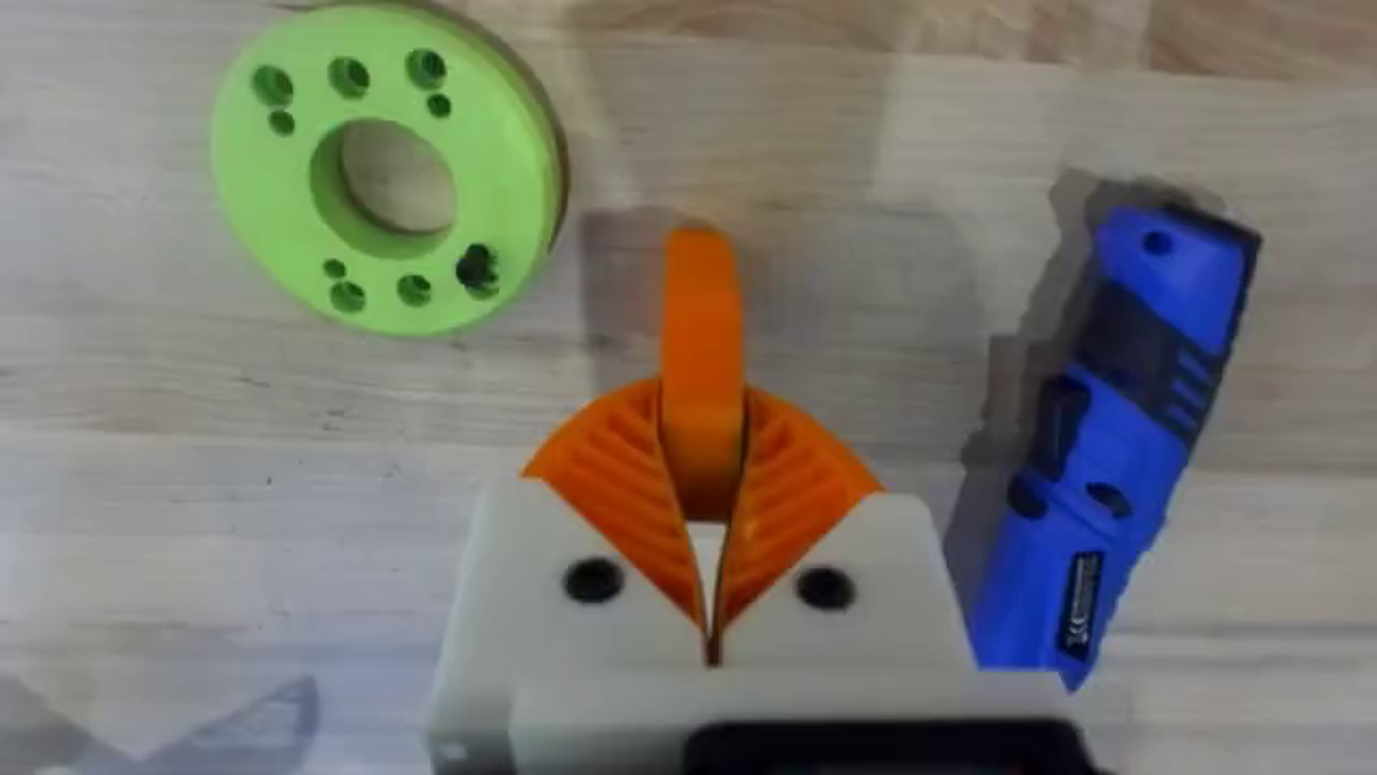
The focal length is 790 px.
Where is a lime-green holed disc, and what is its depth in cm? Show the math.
Pixel: (356, 63)
Edge pixels: (216, 171), (562, 171)
Size in the image = 562 - 216 = 346 px
Actual size ≈ 8.8 cm
Depth = focal length · actual size / size in the image = 790 · 8.8 / 346 = 20.1 cm
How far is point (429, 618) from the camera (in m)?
0.313
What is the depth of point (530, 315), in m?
0.248
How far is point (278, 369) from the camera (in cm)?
25.3
